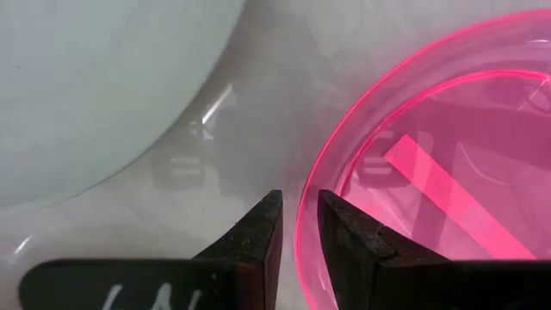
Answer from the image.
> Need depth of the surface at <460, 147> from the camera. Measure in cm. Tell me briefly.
Looking through the camera, the surface at <460, 147> is about 12 cm away.
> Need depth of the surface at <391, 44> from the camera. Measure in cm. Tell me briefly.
Looking through the camera, the surface at <391, 44> is about 11 cm away.
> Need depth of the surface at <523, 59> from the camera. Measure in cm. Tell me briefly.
Looking through the camera, the surface at <523, 59> is about 11 cm away.
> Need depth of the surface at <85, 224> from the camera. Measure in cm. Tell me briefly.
Looking through the camera, the surface at <85, 224> is about 12 cm away.
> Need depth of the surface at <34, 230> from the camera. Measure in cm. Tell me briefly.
Looking through the camera, the surface at <34, 230> is about 12 cm away.
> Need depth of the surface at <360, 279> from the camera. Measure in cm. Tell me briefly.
Looking through the camera, the surface at <360, 279> is about 7 cm away.
